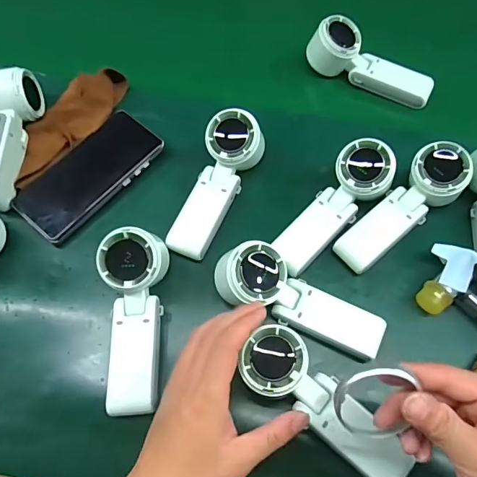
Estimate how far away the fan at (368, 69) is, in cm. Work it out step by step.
Edge pixels: (312, 35), (430, 95)
True size ≈ 16.9 cm
Size in pixels = sqrt((430 - 312)^2 + (95 - 35)^2) = 132 px
Focal length ≈ 410 px
Distance from the camera = focal length * true size / size in pixels = 410 * 16.9 / 132 = 52.5 cm
